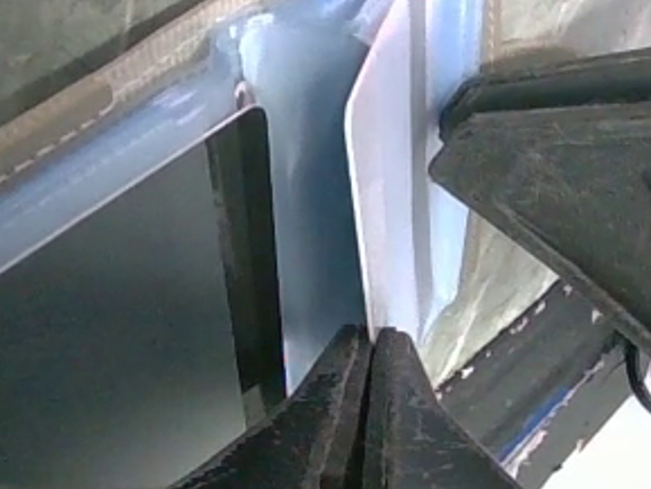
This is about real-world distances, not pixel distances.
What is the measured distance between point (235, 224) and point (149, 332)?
2.1 cm

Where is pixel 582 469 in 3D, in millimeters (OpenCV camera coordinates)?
(121, 106, 406)

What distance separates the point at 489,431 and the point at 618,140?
0.167 meters

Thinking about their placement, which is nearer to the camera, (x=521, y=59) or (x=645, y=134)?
(x=645, y=134)

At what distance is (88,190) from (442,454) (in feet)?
0.191

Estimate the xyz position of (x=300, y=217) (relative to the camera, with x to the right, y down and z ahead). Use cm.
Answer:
(-0.4, -0.4, 14.5)

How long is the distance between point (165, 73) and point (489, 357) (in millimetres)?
166

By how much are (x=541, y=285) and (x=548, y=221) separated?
129 mm

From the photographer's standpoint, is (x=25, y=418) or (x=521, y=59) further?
(x=521, y=59)

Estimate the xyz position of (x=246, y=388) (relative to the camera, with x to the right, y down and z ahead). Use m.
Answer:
(-0.014, 0.025, 0.158)

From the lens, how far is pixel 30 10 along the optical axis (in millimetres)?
108

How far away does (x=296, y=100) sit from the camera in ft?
0.440

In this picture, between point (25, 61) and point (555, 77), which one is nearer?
point (25, 61)

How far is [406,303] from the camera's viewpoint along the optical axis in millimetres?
172

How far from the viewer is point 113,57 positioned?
12.0 cm

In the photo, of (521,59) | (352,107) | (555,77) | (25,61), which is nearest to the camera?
(25,61)

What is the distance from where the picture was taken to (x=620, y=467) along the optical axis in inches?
18.92

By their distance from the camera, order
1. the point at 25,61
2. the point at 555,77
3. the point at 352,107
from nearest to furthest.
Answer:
the point at 25,61, the point at 352,107, the point at 555,77

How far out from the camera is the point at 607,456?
0.436 meters

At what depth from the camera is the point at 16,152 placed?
114mm

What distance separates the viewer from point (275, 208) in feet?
0.464

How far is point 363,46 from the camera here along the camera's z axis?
0.137 metres

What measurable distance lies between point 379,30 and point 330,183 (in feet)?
0.085
